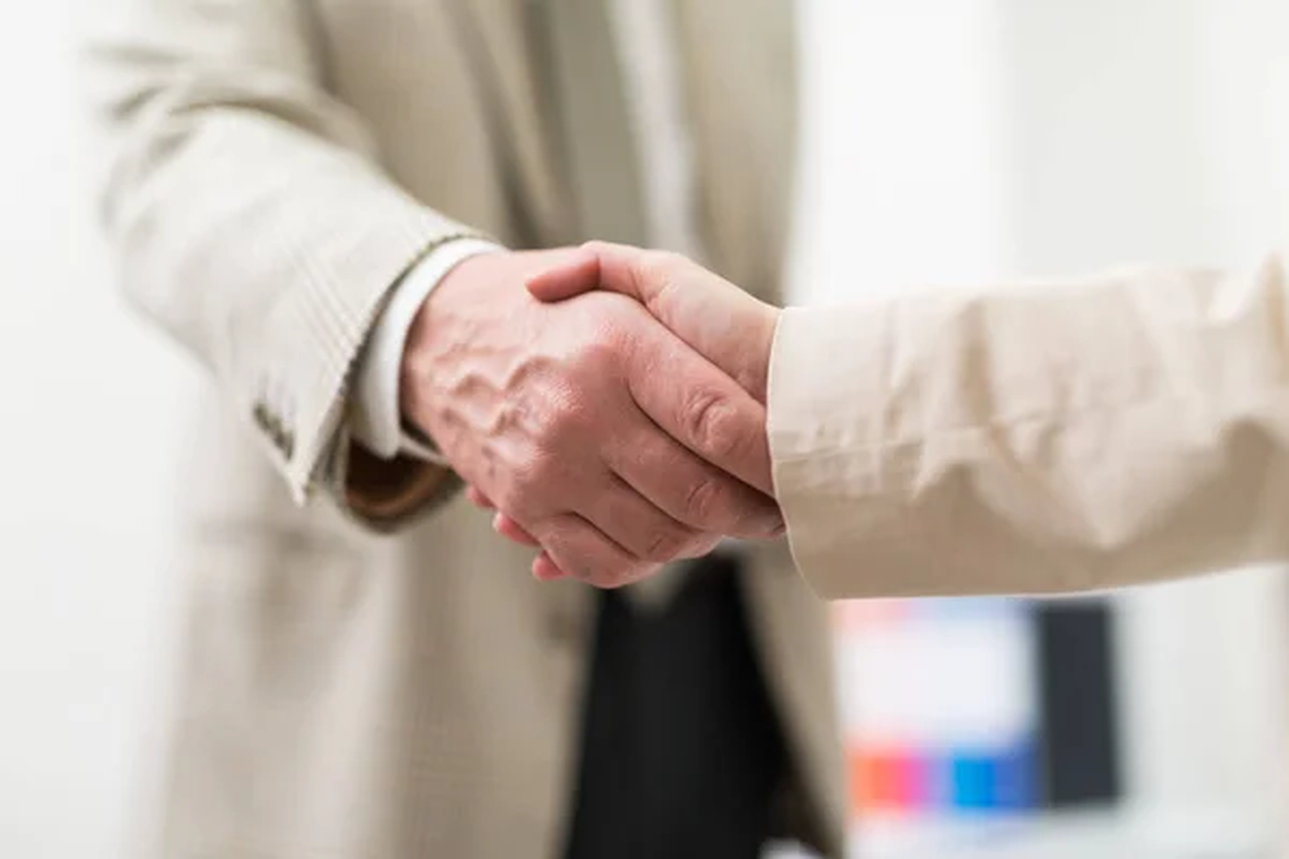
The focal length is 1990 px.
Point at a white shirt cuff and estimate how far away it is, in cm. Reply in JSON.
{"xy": [389, 353], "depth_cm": 73.1}
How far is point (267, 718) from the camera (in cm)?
86.8
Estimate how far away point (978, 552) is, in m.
0.645
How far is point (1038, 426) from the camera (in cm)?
63.7
